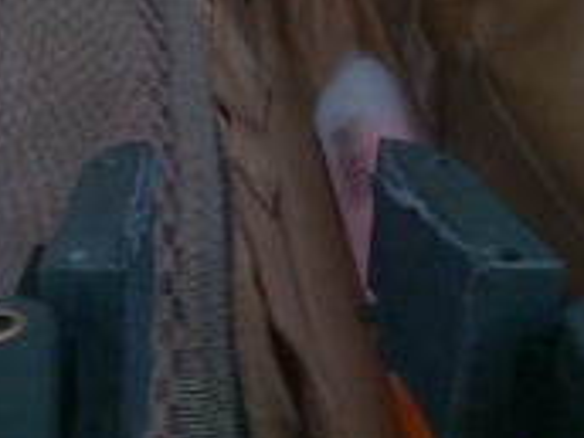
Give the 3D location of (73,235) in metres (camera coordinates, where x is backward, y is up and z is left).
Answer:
(-0.076, -0.002, 0.023)

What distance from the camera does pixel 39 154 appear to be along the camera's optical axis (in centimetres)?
14.2

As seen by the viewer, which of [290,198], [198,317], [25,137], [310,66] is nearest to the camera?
[198,317]

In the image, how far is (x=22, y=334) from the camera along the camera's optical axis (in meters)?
0.065

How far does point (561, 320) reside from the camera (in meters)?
0.074

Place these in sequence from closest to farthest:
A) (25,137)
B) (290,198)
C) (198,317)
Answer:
1. (198,317)
2. (25,137)
3. (290,198)

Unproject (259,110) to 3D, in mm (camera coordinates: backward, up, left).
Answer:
(-194, 29, 9)

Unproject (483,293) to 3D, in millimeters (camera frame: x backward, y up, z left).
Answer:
(-75, -7, -18)

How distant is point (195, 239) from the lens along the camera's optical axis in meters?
0.113

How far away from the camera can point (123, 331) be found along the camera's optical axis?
0.073 m

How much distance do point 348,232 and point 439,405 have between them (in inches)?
4.10

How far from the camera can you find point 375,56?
0.202m

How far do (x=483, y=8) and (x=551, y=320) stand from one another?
0.071m

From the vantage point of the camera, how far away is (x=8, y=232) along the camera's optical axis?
125 mm

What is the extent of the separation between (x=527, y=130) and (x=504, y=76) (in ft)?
0.066

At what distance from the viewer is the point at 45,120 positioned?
0.145 metres

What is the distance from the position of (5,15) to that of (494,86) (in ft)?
0.354

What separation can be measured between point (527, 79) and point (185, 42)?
2.54 inches

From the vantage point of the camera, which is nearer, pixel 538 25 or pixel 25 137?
pixel 538 25

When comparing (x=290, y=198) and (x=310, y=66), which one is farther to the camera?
(x=310, y=66)

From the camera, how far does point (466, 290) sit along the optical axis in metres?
0.076

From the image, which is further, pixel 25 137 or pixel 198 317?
pixel 25 137
